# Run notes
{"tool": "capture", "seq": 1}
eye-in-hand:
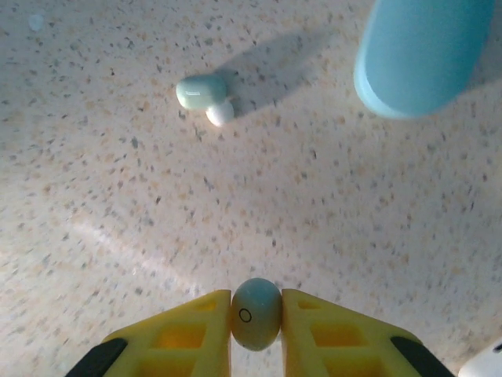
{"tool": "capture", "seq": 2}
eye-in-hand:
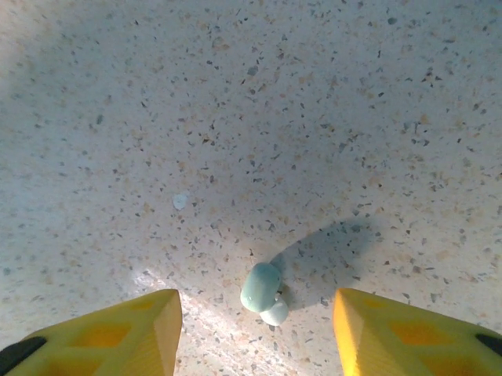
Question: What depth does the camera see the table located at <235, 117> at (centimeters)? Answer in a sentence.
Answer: It's roughly 14.5 centimeters from the lens.

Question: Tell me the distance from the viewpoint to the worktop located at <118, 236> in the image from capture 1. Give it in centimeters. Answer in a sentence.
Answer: Its depth is about 15.3 centimeters.

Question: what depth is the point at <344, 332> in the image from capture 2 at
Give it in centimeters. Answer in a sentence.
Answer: The point at <344, 332> in the image from capture 2 sits about 8.3 centimeters away.

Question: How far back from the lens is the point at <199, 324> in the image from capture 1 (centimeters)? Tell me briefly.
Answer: About 7.0 centimeters from the camera.

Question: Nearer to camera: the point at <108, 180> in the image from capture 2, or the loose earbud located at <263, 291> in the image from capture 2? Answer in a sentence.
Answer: The loose earbud located at <263, 291> in the image from capture 2 is nearer.

